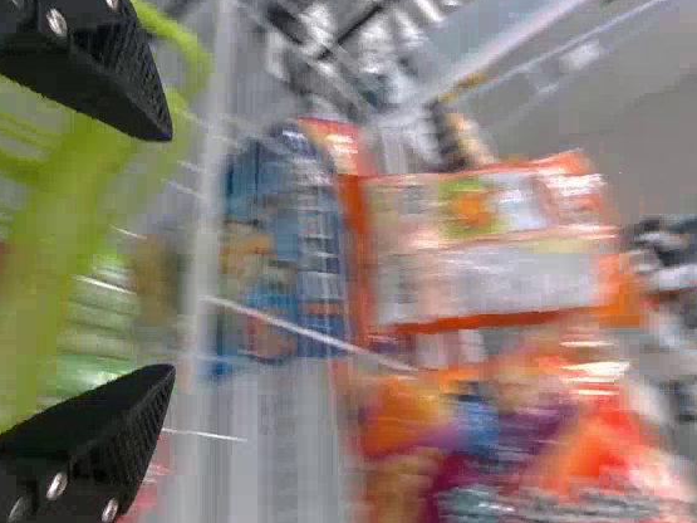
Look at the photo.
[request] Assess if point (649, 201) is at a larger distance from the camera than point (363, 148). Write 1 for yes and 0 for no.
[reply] 1
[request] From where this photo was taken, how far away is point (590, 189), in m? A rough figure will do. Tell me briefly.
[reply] Close to 0.41 m.
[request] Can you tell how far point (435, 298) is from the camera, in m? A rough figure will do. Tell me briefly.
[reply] 0.38 m.
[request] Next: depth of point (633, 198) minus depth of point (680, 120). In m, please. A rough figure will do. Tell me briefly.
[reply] Around 0.35 m deeper.
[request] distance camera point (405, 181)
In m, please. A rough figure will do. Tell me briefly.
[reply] 0.42 m, roughly.
